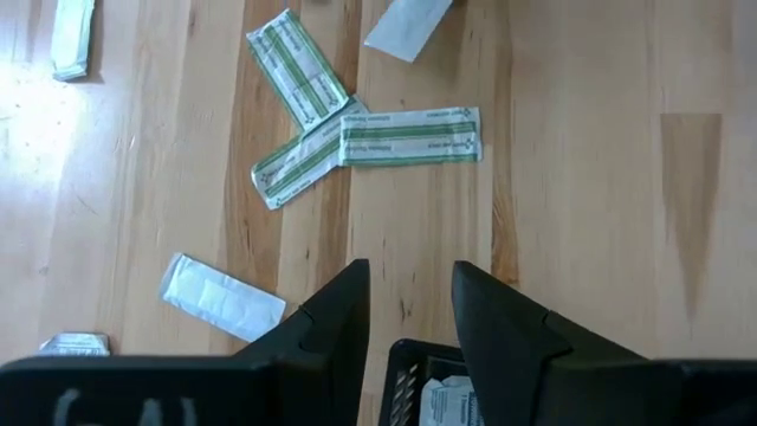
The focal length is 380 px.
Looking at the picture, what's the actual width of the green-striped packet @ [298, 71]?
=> 4.0 centimeters.
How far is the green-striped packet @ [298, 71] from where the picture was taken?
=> 26.2 centimeters.
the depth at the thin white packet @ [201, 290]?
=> 25.3 centimeters.
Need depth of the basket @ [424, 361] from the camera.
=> 22.2 centimeters.
